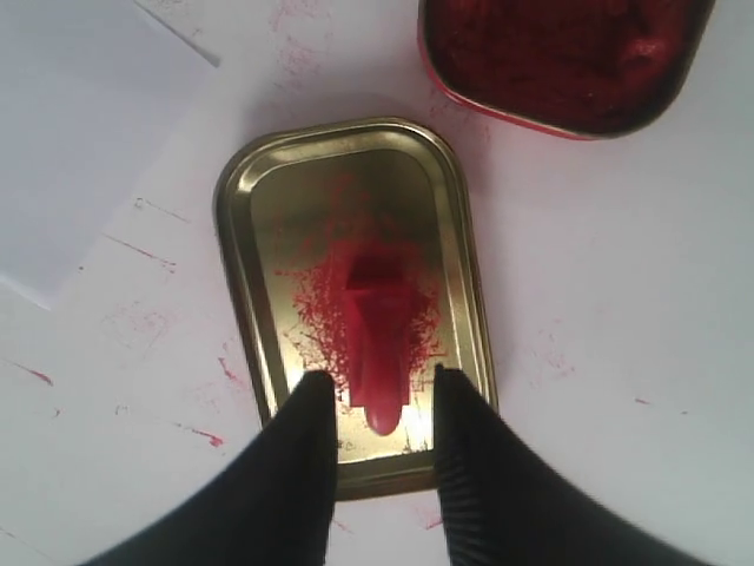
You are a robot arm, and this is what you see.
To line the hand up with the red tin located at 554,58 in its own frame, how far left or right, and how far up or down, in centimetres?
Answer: 5.5 cm to the right, 6.6 cm up
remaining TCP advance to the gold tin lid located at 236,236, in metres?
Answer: 0.089 m
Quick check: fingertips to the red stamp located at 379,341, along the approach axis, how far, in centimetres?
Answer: 5.8 cm
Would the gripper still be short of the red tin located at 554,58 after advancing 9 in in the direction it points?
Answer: No
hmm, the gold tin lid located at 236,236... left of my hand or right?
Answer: Left
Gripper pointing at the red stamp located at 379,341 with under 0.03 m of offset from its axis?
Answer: Yes
